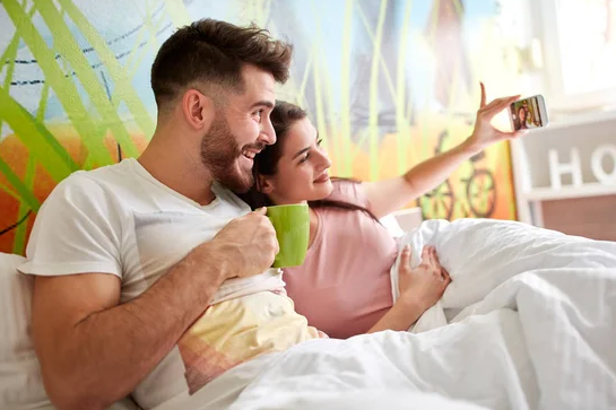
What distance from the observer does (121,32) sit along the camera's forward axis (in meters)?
1.28

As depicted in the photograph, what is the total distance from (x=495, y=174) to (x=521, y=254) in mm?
1437

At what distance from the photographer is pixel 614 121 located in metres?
2.29

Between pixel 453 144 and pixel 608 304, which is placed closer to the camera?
pixel 608 304

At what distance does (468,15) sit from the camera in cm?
230

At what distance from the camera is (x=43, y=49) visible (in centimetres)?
114

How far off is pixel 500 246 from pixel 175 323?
2.07 feet

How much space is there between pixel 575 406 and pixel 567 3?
7.54 feet

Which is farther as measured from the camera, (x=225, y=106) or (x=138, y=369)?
(x=225, y=106)

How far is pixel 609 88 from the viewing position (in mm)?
2328

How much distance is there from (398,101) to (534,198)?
78 cm

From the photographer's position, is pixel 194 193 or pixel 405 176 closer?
pixel 194 193

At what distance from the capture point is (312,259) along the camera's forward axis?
128cm

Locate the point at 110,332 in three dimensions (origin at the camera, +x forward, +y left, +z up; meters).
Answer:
(0.76, 0.27, -0.18)

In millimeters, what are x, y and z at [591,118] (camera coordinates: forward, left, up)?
(2173, -1142, 350)

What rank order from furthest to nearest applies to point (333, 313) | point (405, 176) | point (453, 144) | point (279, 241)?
point (453, 144) → point (405, 176) → point (333, 313) → point (279, 241)

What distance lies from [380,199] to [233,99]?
578 mm

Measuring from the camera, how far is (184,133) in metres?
1.09

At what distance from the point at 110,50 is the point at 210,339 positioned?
745 mm

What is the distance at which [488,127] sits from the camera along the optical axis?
1566 mm

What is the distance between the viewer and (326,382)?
0.71 m

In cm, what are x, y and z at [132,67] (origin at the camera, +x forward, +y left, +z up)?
(130, 41, 32)

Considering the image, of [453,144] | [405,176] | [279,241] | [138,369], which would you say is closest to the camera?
[138,369]
